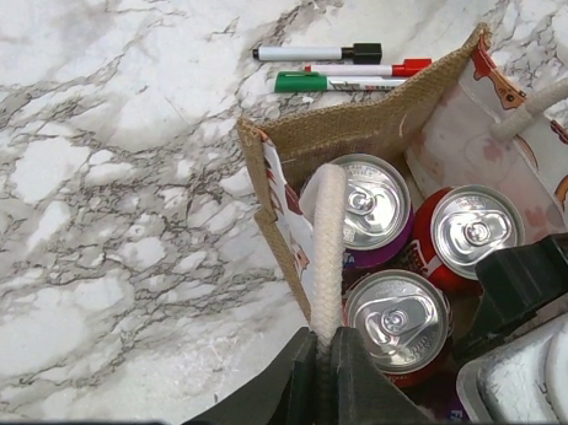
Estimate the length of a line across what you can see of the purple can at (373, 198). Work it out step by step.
True span ~ 6.1 cm
Edges: (369, 155), (380, 266)
Apparent span = sqrt((380 - 369)**2 + (266 - 155)**2) = 112 px
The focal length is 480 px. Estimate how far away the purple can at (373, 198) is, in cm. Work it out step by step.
Depth = focal length * true span / apparent span = 480 * 6.1 / 112 = 26.1 cm
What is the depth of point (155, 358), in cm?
33.9
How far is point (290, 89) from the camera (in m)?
0.38
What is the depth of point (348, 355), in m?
0.12
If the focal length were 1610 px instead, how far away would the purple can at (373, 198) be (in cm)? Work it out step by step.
Depth = focal length * true span / apparent span = 1610 * 6.1 / 112 = 87.7 cm
